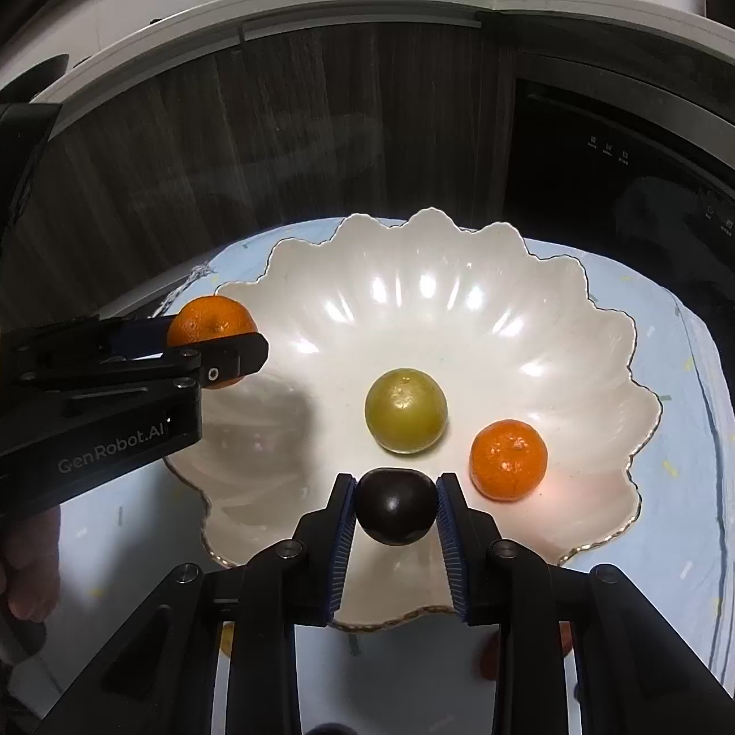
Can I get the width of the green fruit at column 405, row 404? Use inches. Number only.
1.8
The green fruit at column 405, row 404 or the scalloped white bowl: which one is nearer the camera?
green fruit
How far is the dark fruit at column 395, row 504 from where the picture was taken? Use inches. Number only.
4.1
